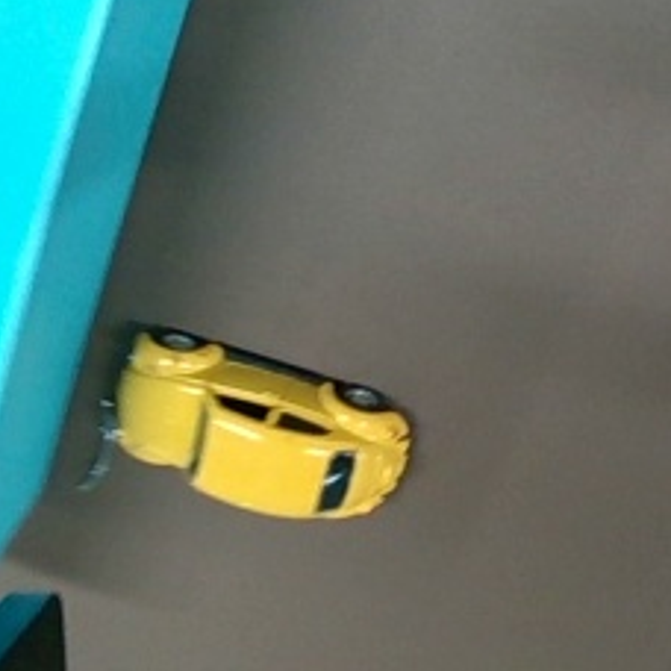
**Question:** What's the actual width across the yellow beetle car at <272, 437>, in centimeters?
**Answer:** Roughly 5.2 centimeters

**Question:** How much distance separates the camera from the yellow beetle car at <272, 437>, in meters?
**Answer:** Roughly 0.389 meters

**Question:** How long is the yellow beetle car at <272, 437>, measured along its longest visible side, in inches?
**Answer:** Roughly 4.2 inches

